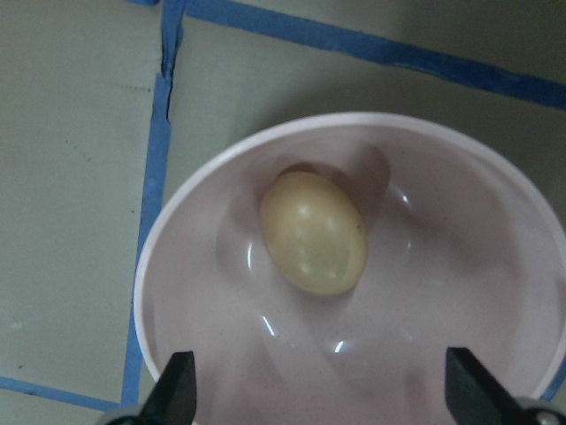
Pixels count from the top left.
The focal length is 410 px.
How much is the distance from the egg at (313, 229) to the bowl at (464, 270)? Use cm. approx. 7.0 cm
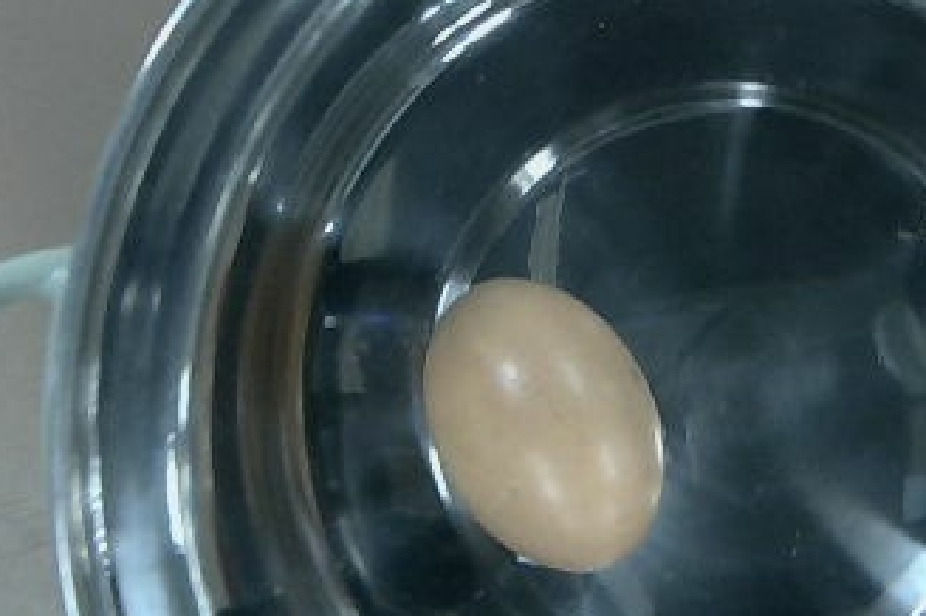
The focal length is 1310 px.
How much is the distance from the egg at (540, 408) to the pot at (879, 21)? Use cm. approx. 10.4 cm
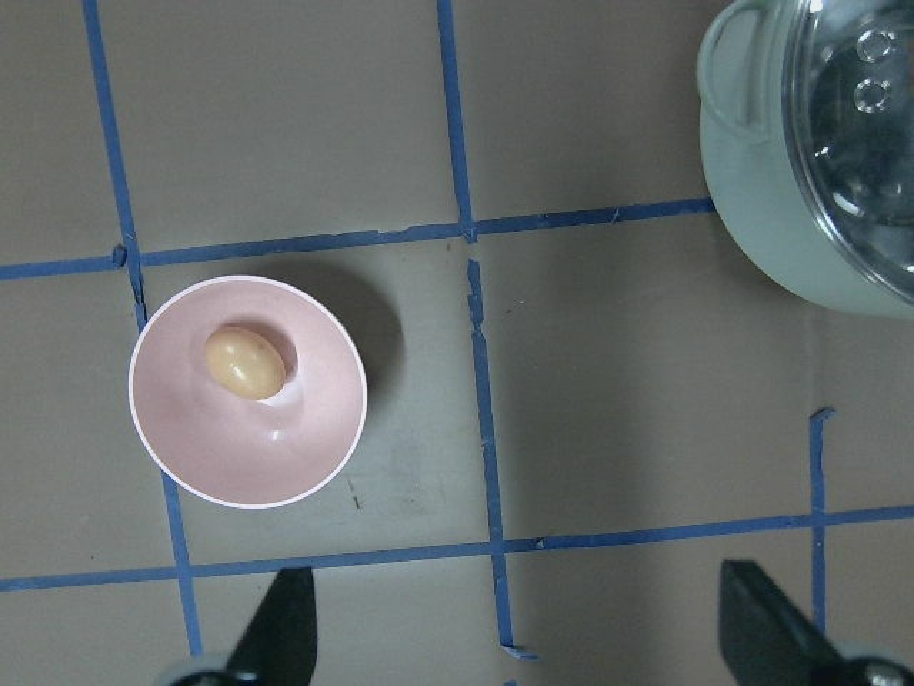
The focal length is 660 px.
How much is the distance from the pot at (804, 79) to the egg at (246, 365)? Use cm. approx. 36.4 cm
